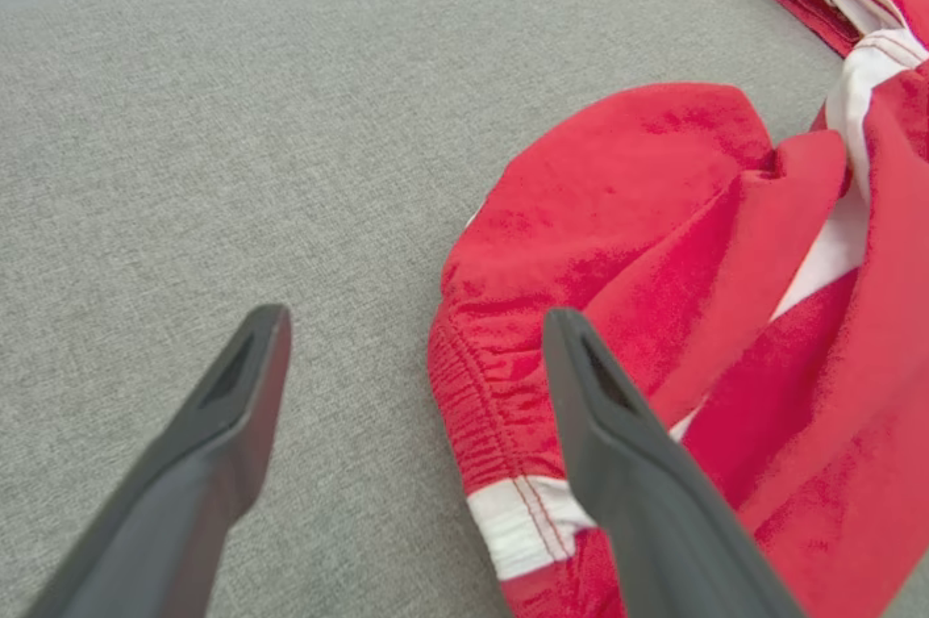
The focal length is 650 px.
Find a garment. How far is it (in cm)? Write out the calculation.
Pixel: (767, 270)
Endpoints: (588, 108), (903, 578)
Size in pixels = √((903 - 588)² + (578 - 108)²) = 566 px
Physical size ≈ 16.4 cm
Depth = focal length · physical size / size in pixels = 650 · 16.4 / 566 = 18.8 cm
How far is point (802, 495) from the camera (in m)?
0.16
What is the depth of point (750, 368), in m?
0.17
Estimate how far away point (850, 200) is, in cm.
21.2
